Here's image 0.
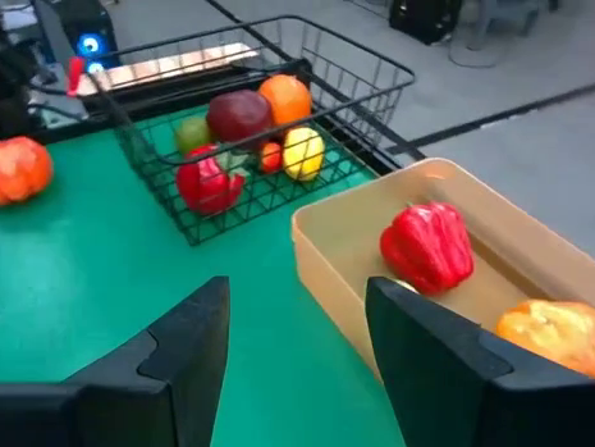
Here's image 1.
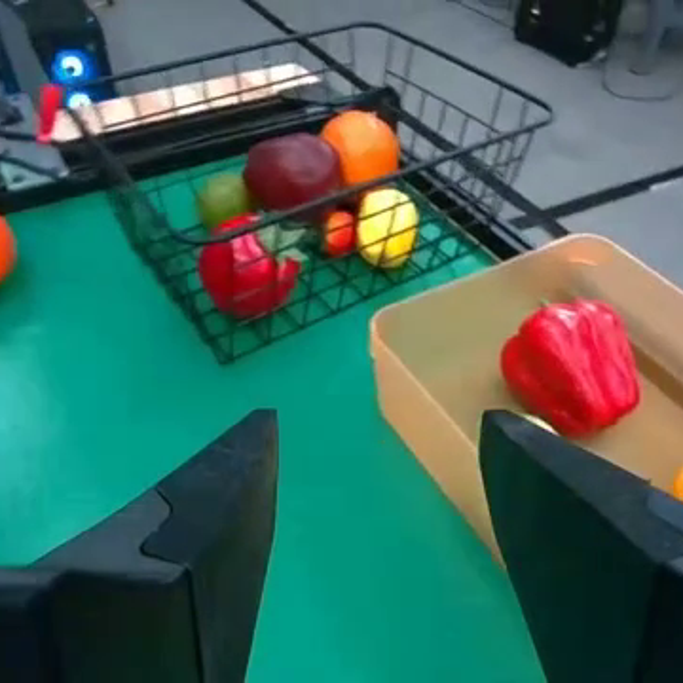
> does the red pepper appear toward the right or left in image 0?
right
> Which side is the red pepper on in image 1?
right
